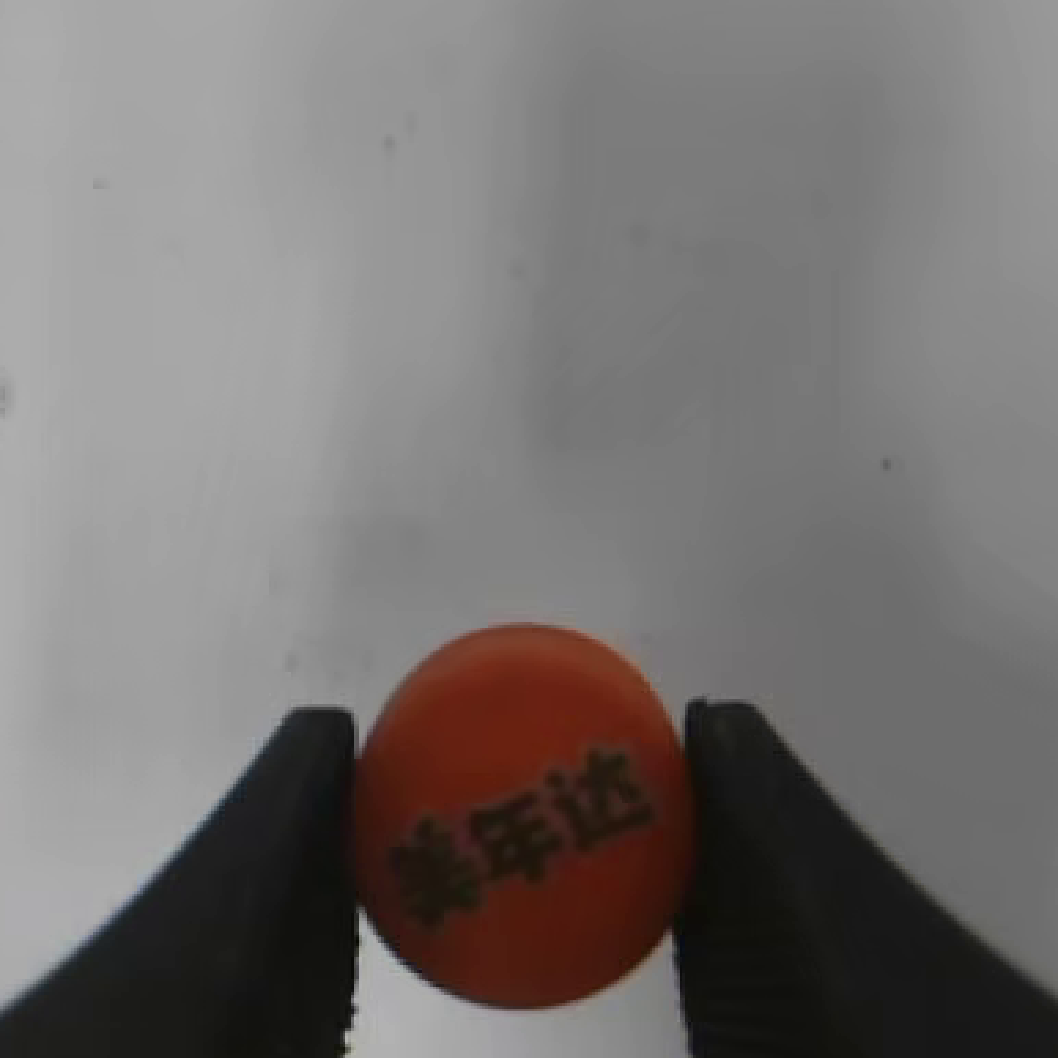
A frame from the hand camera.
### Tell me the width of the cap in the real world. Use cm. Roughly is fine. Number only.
3

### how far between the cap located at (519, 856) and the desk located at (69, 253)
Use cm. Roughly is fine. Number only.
10

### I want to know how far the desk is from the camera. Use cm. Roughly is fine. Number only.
16

